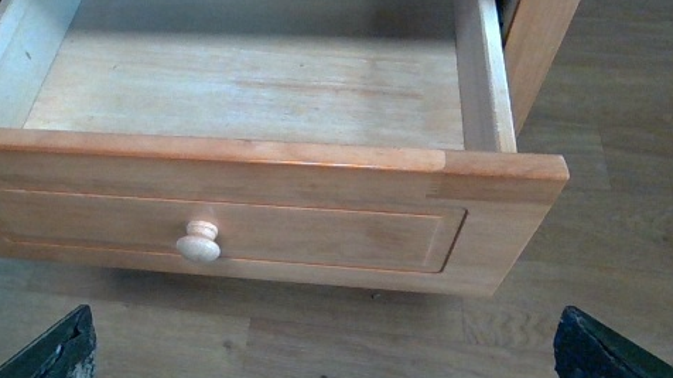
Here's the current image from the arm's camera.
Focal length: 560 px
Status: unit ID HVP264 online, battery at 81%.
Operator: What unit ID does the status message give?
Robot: The unit ID is HVP264.
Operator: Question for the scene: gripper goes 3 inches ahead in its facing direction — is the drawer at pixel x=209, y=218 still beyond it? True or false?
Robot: true
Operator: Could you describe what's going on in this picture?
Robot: A light wooden drawer with a round knob is pulled open, and the part of its inside that can be seen is empty. Below it is a wood-look floor, and two dark gripper fingertips poke in at the lower corners.
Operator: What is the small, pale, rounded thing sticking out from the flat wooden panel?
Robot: It is a round wooden knob used as a handle.
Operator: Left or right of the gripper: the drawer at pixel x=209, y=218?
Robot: left
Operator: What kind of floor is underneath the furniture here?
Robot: A brownish-grey wood-look floor
